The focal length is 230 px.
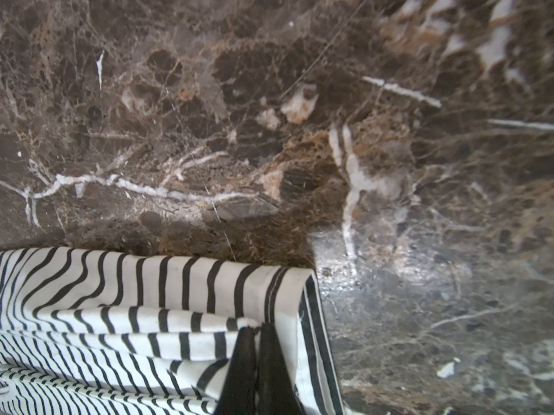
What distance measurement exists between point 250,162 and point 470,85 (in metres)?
0.09

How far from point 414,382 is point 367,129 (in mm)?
134

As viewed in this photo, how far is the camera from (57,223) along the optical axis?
16.6 centimetres

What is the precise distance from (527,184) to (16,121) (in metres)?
0.28

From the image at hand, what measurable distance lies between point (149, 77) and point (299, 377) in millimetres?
158

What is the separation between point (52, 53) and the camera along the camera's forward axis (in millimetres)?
121

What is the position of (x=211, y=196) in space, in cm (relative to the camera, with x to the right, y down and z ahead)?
(-3.7, -0.6, 12.8)

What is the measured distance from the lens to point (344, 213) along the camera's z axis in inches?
4.55

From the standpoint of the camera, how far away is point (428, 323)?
12.5 centimetres

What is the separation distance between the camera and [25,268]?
17.3cm

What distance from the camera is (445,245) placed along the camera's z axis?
0.364 feet

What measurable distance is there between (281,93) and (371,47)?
37mm

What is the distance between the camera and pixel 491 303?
11.5 centimetres

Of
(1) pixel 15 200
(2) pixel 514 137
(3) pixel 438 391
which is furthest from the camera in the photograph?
(1) pixel 15 200

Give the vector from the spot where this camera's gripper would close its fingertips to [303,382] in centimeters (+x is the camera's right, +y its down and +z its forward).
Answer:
(2.0, 3.1, 2.2)

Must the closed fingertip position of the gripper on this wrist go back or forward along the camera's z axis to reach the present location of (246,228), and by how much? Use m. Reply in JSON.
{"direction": "forward", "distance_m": 0.035}

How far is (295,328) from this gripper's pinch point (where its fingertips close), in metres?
0.02

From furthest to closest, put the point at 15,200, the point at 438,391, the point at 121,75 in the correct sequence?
1. the point at 15,200
2. the point at 438,391
3. the point at 121,75

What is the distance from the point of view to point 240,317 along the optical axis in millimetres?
107

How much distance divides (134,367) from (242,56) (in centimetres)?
22.4

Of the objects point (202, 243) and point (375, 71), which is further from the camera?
point (202, 243)

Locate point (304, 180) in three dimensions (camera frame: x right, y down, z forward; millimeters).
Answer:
(13, -12, 114)

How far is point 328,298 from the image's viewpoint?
0.13 meters

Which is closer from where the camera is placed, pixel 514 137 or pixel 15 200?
pixel 514 137

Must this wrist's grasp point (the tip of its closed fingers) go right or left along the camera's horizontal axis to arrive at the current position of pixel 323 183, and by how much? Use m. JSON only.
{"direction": "right", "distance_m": 0.030}

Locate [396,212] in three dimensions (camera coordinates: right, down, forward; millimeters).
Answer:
(53, 2, 110)

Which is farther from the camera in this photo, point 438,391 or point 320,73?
point 438,391
